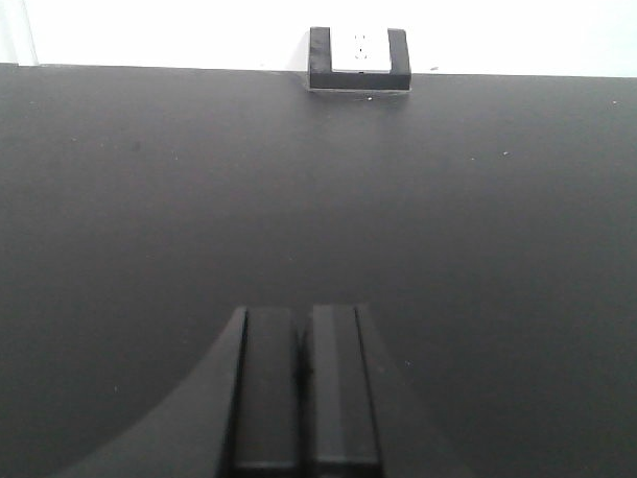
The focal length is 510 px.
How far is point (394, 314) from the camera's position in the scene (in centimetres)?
35.1

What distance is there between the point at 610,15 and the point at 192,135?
2.134ft

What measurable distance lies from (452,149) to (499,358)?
0.312 m

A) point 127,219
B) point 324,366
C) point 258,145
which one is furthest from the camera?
point 258,145

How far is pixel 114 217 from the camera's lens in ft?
1.417

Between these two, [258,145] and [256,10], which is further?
[256,10]

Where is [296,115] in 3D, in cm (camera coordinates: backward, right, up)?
(-64.8, -2.9, 15.7)

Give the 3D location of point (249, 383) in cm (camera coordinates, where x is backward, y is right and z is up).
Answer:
(-9.1, -1.2, -2.5)

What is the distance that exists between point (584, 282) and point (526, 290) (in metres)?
0.048

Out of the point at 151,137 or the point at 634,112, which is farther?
the point at 634,112

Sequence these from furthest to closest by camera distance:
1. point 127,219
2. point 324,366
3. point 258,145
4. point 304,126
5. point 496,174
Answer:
point 304,126
point 258,145
point 496,174
point 127,219
point 324,366

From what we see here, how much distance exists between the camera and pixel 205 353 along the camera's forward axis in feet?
1.032

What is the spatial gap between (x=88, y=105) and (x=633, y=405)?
2.076 ft

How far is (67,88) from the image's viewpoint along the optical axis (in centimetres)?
69.1

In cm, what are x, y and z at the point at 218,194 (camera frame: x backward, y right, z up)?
(-47.3, -9.2, 4.1)

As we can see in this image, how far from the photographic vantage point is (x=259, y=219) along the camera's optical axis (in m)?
0.440

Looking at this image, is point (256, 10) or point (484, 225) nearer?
point (484, 225)

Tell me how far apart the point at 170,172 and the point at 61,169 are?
10.7cm

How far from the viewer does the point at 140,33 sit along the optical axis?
0.765 meters

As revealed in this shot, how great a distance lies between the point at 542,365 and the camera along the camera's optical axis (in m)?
0.320

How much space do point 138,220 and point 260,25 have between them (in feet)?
1.515

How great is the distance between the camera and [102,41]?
768mm

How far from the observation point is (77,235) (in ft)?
1.340
